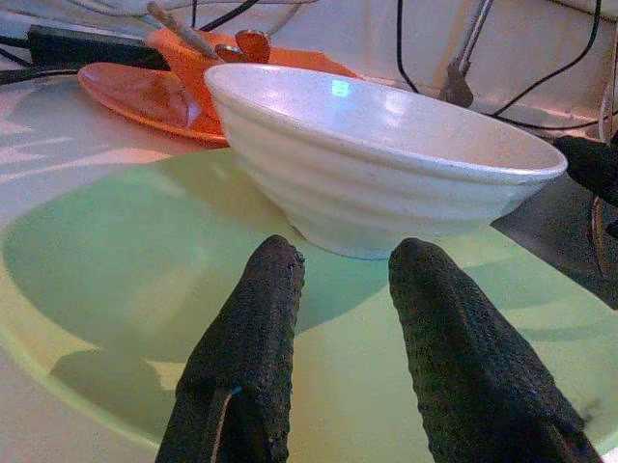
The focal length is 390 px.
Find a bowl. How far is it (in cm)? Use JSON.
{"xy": [385, 154], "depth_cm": 11.6}
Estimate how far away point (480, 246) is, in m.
0.22
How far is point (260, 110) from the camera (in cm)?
12.8
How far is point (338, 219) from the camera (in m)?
0.15
